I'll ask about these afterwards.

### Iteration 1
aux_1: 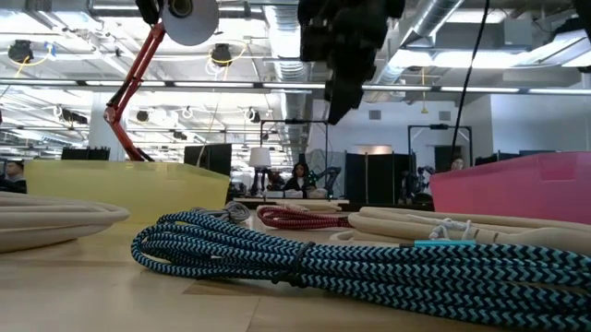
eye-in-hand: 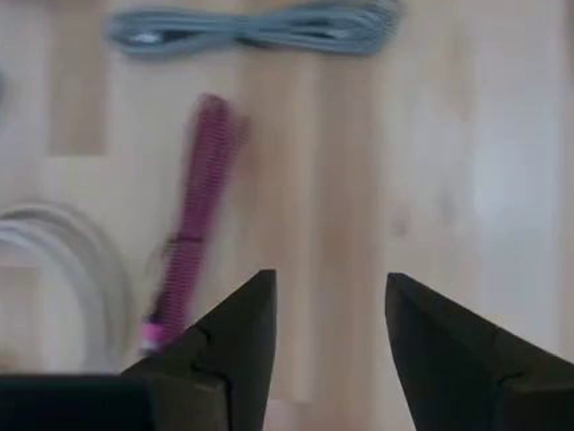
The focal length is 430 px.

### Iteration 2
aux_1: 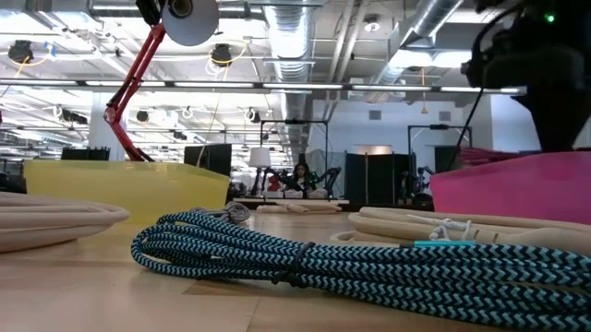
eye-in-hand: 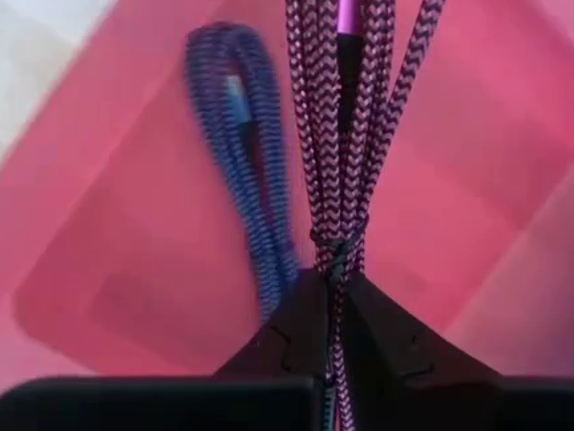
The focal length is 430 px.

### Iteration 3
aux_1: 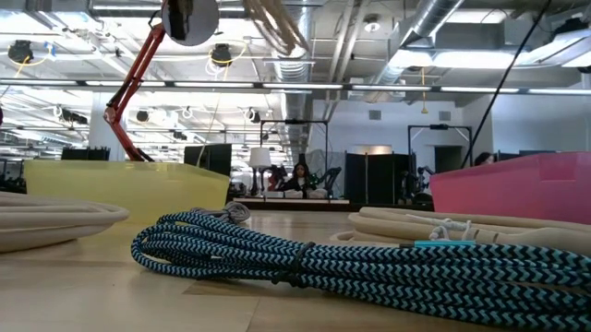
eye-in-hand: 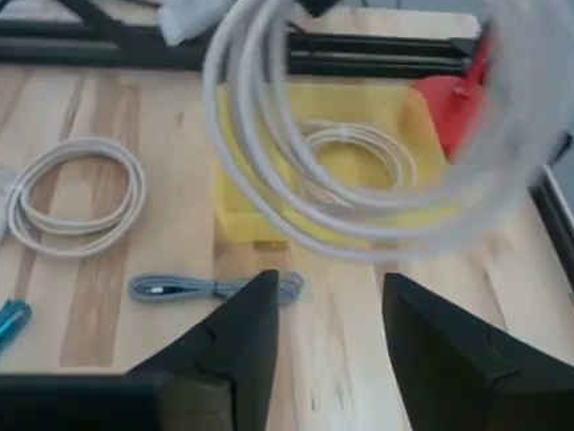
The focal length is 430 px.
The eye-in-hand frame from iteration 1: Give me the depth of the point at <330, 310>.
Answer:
9.8 inches
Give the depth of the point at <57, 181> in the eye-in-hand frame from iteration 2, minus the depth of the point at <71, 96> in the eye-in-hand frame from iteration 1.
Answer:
-4.8 inches
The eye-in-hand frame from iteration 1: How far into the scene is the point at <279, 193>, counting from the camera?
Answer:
10.0 inches
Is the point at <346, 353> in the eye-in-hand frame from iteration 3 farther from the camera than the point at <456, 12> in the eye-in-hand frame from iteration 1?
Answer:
yes
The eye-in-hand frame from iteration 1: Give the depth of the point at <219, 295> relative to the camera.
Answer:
10.4 inches
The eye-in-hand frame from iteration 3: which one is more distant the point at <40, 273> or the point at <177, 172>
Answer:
the point at <177, 172>
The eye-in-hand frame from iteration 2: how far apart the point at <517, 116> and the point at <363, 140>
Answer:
5.1 inches
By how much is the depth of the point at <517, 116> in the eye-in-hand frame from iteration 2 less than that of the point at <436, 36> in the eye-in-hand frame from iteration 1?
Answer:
1.8 inches
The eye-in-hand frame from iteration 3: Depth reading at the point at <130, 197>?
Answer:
18.6 inches
